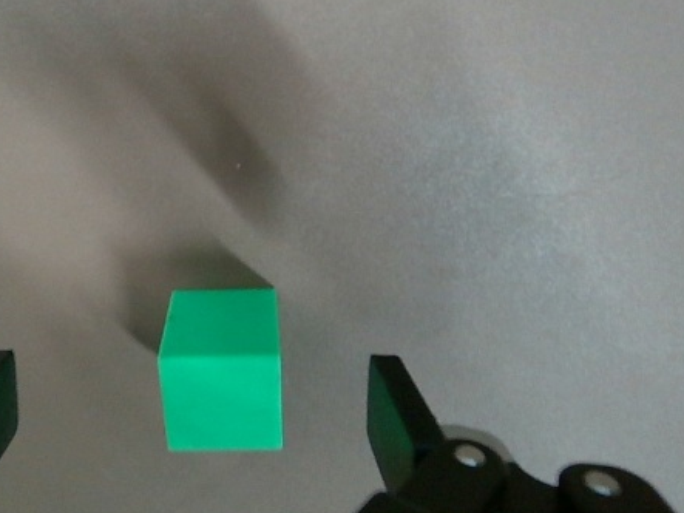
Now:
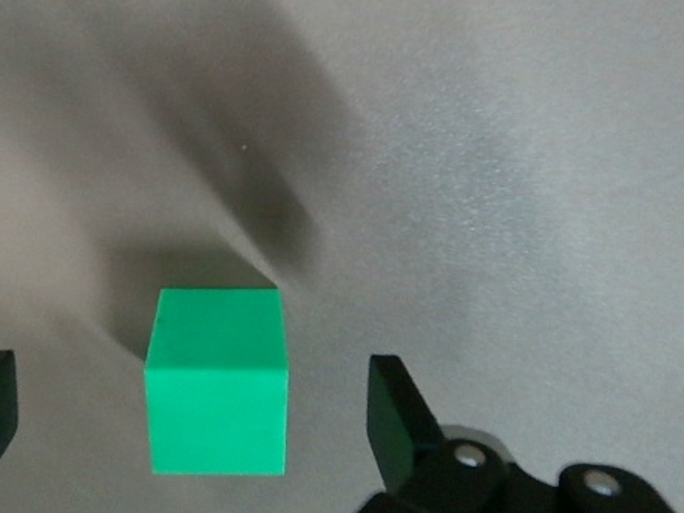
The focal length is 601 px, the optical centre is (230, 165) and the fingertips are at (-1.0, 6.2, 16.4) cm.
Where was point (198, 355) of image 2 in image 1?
[202, 343]
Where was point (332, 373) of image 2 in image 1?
[327, 363]
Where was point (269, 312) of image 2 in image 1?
[266, 309]
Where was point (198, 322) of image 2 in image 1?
[202, 316]
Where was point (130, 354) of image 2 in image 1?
[145, 345]
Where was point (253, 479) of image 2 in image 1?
[255, 454]
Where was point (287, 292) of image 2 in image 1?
[282, 290]
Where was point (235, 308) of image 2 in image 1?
[234, 304]
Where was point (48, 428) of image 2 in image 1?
[70, 408]
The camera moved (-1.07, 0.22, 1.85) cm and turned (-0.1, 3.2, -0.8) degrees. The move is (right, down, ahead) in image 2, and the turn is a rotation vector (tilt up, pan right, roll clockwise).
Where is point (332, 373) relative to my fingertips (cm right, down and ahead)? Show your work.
In image 1: (327, 363)
Lens distortion: small
Corrected for the turn = (327, 363) rotated by (0.1, -3.2, 0.8) degrees = (290, 361)
Shift in x = 290 - 332 = -42 px
Pixels from centre = 290 - 230 = 60 px
Depth = (focal length * move right - pixels from centre * move ahead) / shift = (601 * (-1.07) - 60 * 1.85) / (-42) = (-643.07 - 111) / (-42) = -754.07 / (-42) = 18.0 cm
Right of the camera = (x - centre x) * depth / focal length = (332 - 230) * 18.0 / 601 = 3.1 cm
Down from the camera = (y - centre y) * depth / focal length = (373 - 165) * 18.0 / 601 = 6.2 cm
From the fingertips = (right, down, depth) - fingertips = (3.1, 6.2, 18.0) - (-1.0, 6.2, 16.4) = (4.1, 0.0, 1.6) cm
If I closed now, would that point be between the fingertips? no
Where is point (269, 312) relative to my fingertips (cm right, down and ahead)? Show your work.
In image 1: (266, 309)
Lens distortion: small
Corrected for the turn = (266, 309) rotated by (0.1, -3.2, 0.8) degrees = (230, 308)
Shift in x = 230 - 269 = -39 px
Pixels from centre = 230 - 230 = 0 px
Depth = (focal length * move right - pixels from centre * move ahead) / shift = (601 * (-1.07) - 0 * 1.85) / (-39) = (-643.07 - 0) / (-39) = -643.07 / (-39) = 16.5 cm
Right of the camera = (x - centre x) * depth / focal length = (269 - 230) * 16.5 / 601 = 1.1 cm
Down from the camera = (y - centre y) * depth / focal length = (312 - 165) * 16.5 / 601 = 4.0 cm
From the fingertips = (right, down, depth) - fingertips = (1.1, 4.0, 16.5) - (-1.0, 6.2, 16.4) = (2.1, -2.2, 0.1) cm
If I closed now, would that point be between the fingertips? no
